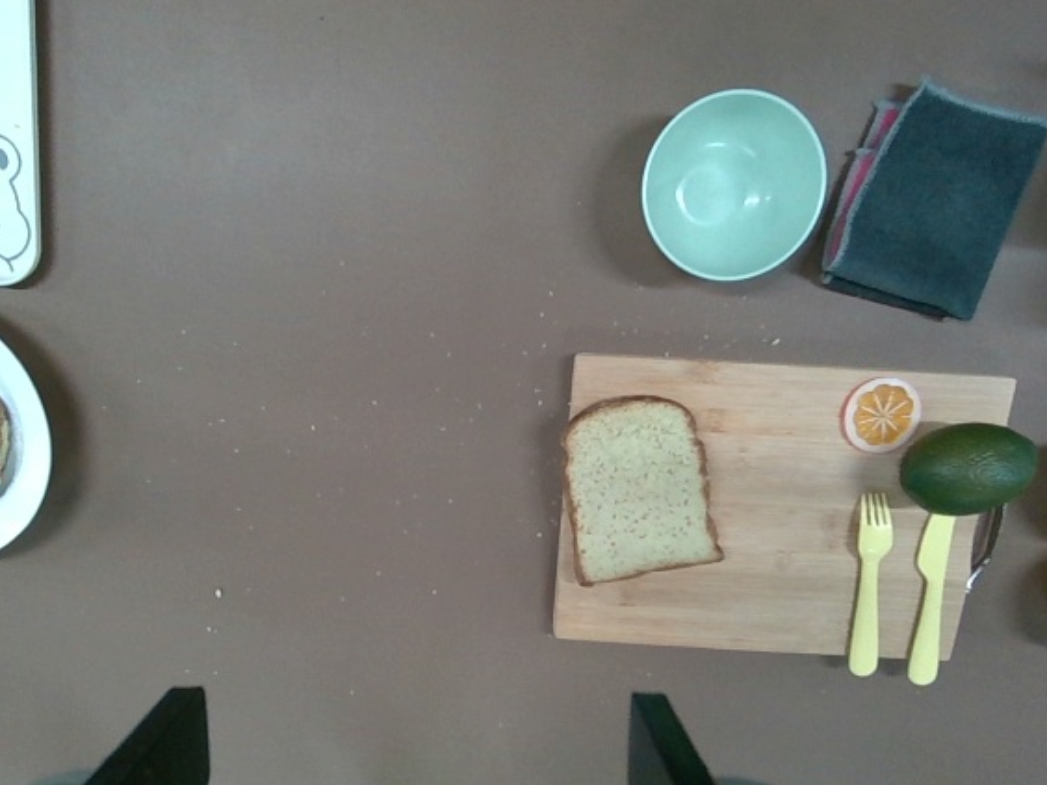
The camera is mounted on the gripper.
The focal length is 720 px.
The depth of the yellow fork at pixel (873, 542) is 555 mm.
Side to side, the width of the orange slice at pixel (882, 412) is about 56 mm.
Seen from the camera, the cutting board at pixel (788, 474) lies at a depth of 555 mm.
